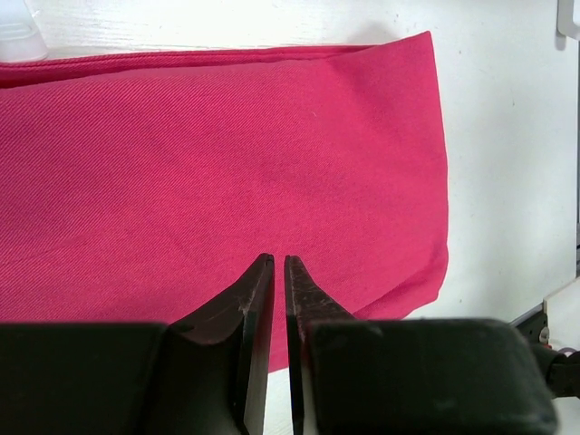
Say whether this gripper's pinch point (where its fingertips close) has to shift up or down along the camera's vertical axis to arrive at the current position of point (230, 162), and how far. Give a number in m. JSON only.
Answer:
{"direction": "up", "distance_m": 0.059}

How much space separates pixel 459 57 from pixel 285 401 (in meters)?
0.413

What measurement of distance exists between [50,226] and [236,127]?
13.2 centimetres

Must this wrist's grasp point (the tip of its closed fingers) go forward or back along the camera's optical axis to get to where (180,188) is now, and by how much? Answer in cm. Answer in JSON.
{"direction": "forward", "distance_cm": 8.9}

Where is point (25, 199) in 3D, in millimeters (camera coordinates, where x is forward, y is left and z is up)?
(196, 149, 13)

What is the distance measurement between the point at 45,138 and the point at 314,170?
0.591 ft

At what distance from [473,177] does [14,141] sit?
0.448 meters

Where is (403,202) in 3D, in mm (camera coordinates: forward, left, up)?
(338, -106, 19)

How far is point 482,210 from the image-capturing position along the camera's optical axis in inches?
17.82

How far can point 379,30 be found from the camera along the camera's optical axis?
0.340 metres

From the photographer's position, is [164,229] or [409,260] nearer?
[164,229]

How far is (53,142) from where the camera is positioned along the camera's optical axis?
0.651 ft

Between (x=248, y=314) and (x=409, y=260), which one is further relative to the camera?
(x=409, y=260)

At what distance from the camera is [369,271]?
313mm

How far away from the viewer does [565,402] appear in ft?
1.997

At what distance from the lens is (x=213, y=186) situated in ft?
0.822

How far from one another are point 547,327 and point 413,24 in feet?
1.686

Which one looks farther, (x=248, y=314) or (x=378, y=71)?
(x=378, y=71)

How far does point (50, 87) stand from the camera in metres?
0.193

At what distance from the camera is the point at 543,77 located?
494mm

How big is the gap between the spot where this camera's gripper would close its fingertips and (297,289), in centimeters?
4.9

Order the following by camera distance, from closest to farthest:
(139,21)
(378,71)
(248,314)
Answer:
(248,314), (139,21), (378,71)

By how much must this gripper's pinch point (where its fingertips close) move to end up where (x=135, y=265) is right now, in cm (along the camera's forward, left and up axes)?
(8.4, 9.8, -1.2)

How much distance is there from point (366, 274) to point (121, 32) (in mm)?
260

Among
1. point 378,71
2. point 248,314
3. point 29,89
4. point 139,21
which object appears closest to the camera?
point 248,314

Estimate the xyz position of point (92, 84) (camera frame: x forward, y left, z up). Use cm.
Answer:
(20.3, 11.5, 8.0)

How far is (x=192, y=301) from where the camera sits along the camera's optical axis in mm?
252
